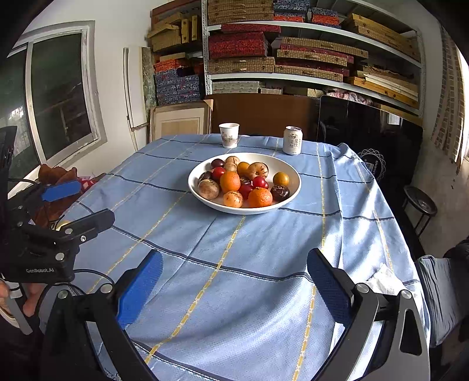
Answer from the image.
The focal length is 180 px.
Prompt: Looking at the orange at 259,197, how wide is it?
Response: Roughly 4.6 cm.

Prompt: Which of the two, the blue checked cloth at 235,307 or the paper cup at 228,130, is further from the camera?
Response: The paper cup.

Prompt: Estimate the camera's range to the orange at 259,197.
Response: Roughly 33.0 cm.

